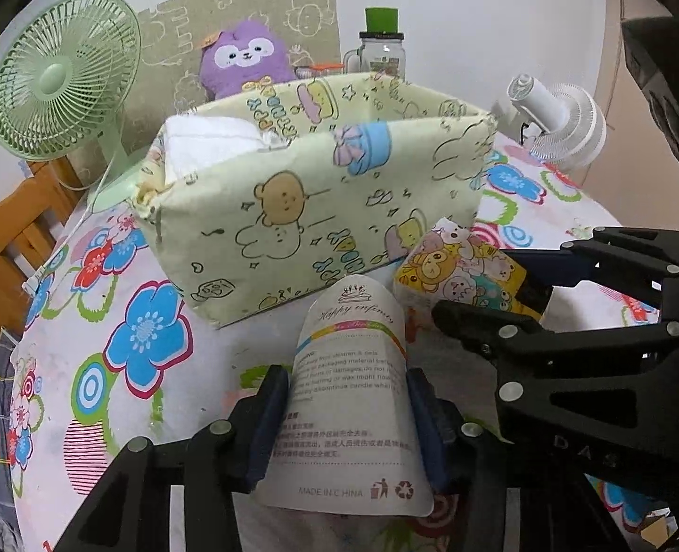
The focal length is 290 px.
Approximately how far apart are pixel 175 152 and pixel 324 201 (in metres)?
0.085

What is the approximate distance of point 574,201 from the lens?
0.251 meters

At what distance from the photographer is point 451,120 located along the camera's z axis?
12.6cm

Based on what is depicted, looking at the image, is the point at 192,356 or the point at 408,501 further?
the point at 192,356

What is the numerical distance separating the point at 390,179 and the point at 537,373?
0.348 ft

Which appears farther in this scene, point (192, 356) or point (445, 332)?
point (192, 356)

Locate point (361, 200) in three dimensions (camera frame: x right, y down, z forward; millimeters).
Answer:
(11, -36, 136)

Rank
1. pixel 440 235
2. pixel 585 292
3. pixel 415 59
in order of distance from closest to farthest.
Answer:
1. pixel 440 235
2. pixel 585 292
3. pixel 415 59

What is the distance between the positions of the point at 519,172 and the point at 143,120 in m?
0.606

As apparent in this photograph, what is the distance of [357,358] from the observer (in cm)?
10.5

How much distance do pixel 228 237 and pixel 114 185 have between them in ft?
1.178

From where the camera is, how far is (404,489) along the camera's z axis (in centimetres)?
6.4

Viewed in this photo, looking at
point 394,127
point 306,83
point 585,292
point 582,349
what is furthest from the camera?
point 306,83

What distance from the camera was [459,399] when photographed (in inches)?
5.12

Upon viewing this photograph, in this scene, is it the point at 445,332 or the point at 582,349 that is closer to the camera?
the point at 582,349

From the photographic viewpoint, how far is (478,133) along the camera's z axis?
135 millimetres

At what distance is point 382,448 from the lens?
7.5 centimetres

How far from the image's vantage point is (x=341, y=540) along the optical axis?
8.9 centimetres

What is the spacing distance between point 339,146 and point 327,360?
0.281ft

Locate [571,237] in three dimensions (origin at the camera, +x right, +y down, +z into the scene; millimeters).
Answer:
(219, -41, 208)

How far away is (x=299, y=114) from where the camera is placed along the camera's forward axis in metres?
0.230

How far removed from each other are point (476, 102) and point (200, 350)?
0.838 metres

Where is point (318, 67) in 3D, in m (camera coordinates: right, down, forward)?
(-0.034, -0.341, 0.383)
